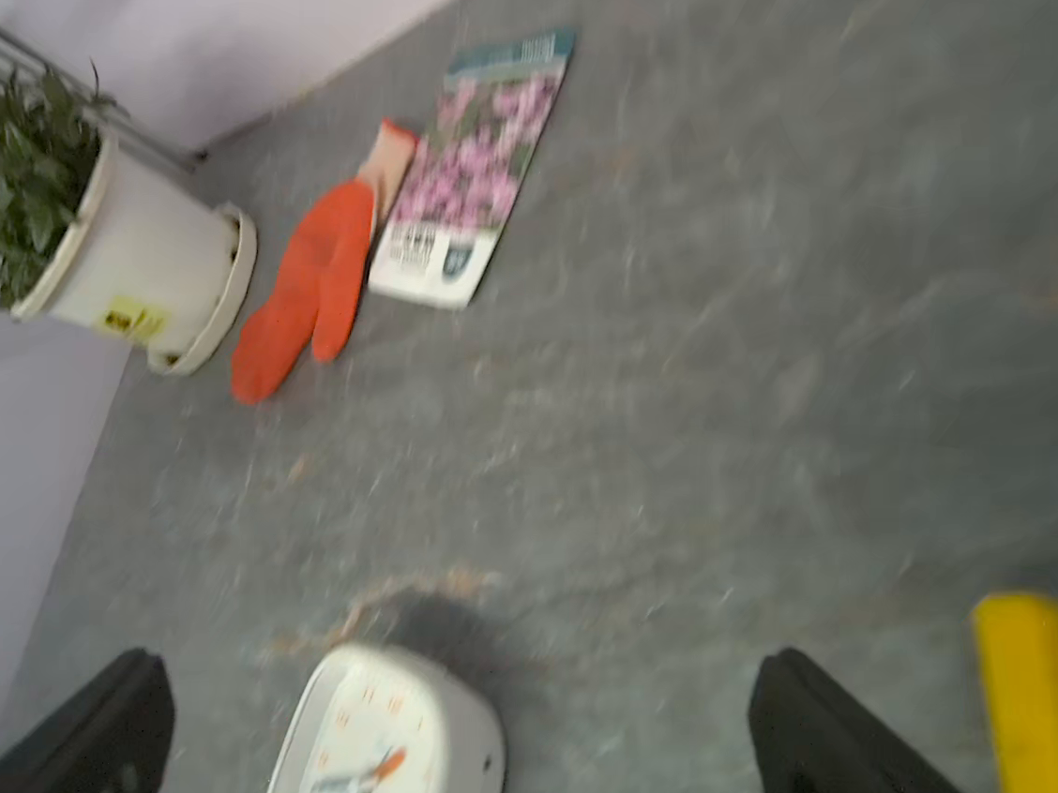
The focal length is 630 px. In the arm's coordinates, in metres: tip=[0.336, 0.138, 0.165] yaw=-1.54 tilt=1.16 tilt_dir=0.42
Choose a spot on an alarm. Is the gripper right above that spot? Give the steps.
Alarm: pixel (389, 771)
Where the gripper would land: (784, 726)
Error right in the picture ≈ -0.133 m
Error up in the picture ≈ -0.014 m
Picture right, in the arm's axes = (cos(yaw), sin(yaw)) = (cos(-1.54), sin(-1.54)) = (0.031, -1.000)
Picture up, in the arm's axes = (-sin(yaw), cos(yaw)) = (1.000, 0.031)
Move = error right · picture right + error up · picture up = -0.133 · (0.031, -1.000) + (-0.014) · (1.000, 0.031) = (-0.018, 0.133) m
Target = tip + move = (0.336, 0.138) + (-0.018, 0.133) = (0.318, 0.271) m
Distance to move = √((-0.018)² + 0.133²) = 0.134 m
Lined up (within 0.02 m)? 0.134 ≥ 0.02, so no
